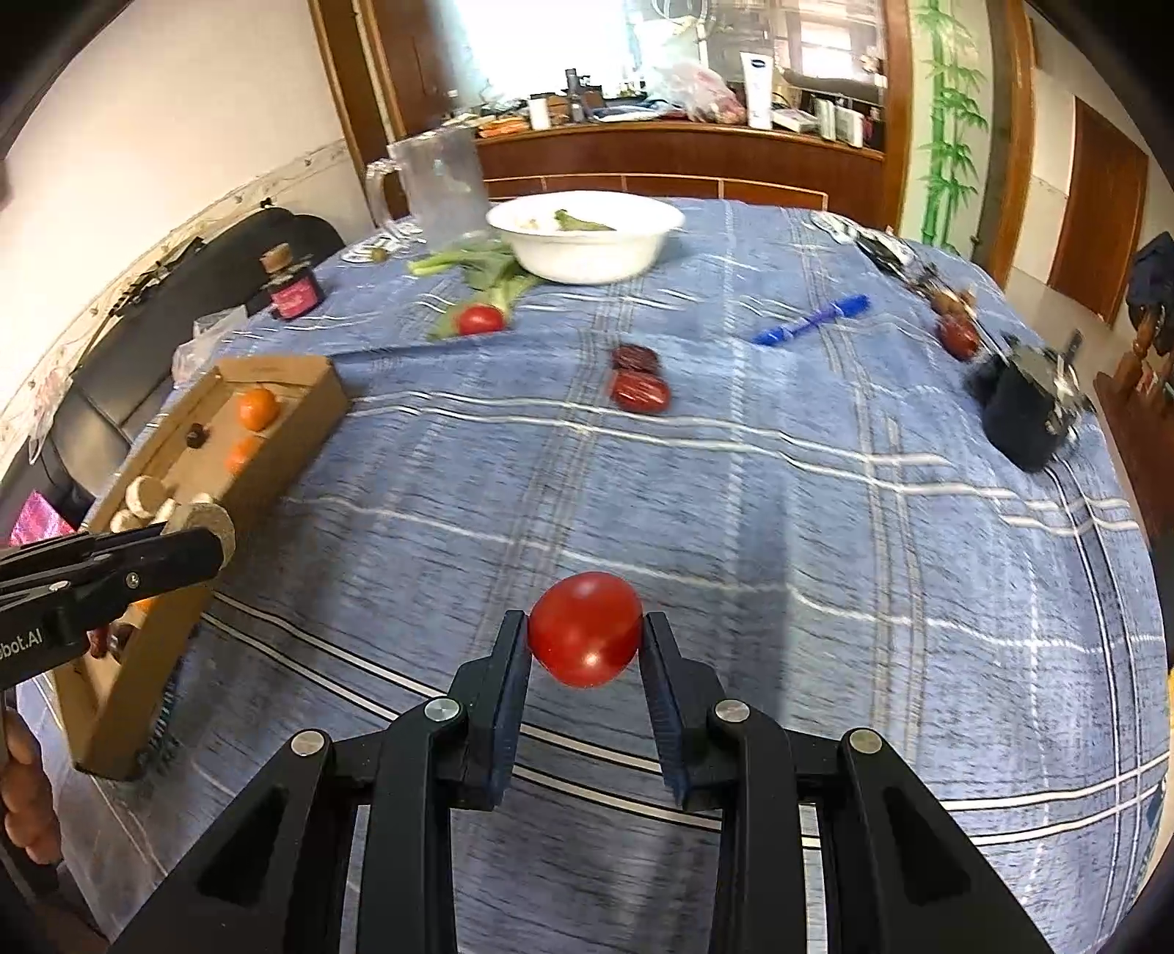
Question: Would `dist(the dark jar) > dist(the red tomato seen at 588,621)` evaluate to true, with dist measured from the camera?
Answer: Yes

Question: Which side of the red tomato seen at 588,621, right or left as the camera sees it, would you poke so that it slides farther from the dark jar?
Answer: Left

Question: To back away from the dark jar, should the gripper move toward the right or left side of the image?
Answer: Right

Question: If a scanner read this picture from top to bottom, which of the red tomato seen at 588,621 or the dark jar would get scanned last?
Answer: The red tomato

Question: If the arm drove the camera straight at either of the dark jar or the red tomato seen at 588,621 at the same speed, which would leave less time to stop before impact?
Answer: The red tomato

